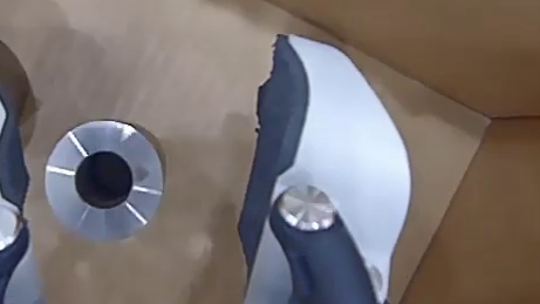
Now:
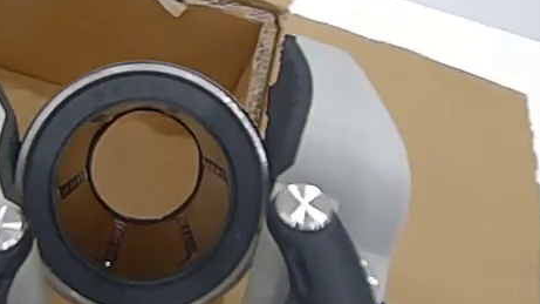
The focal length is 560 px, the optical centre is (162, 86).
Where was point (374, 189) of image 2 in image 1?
moved
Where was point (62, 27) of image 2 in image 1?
out of view
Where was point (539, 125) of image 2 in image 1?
out of view
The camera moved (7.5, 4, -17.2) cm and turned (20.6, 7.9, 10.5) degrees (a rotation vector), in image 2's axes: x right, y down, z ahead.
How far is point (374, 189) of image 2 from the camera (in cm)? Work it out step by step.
Same point in image 1: it moved, so can't triangulate
Depth by eye ~ 8.6 cm
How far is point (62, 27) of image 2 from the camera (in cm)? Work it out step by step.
Same point in image 1: out of view, so can't triangulate
Depth by eye ~ 32.5 cm
